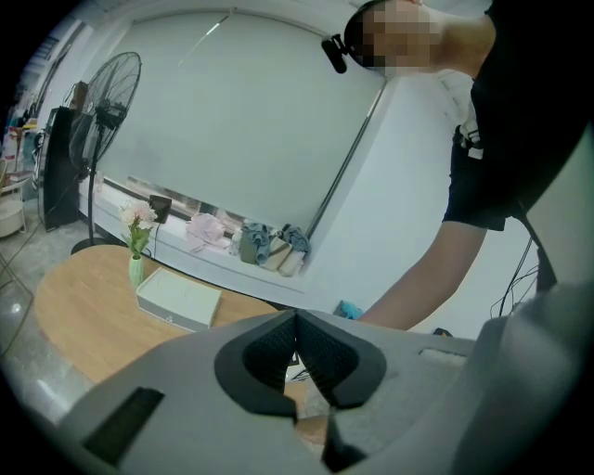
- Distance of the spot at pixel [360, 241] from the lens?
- 109.3 centimetres
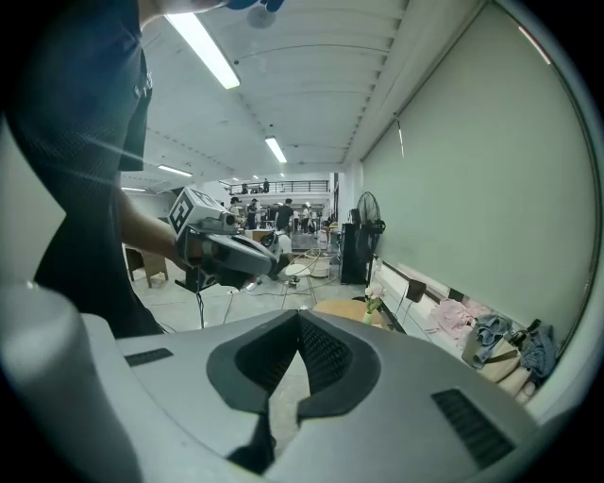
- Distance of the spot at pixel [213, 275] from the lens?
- 20.5 centimetres
